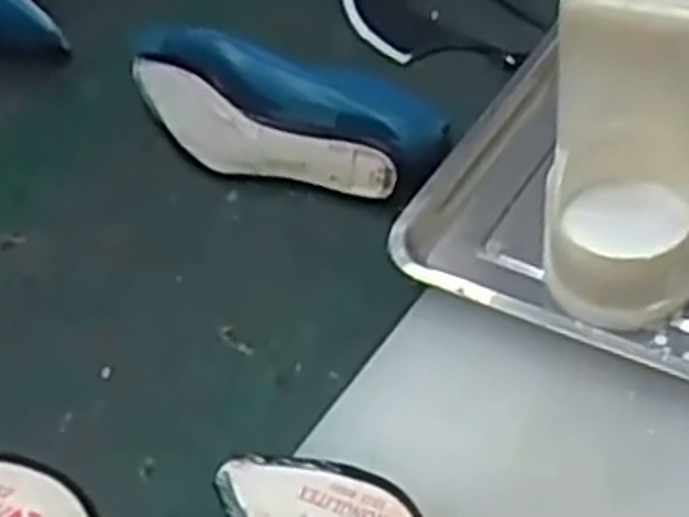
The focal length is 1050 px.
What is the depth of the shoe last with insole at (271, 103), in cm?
83.2
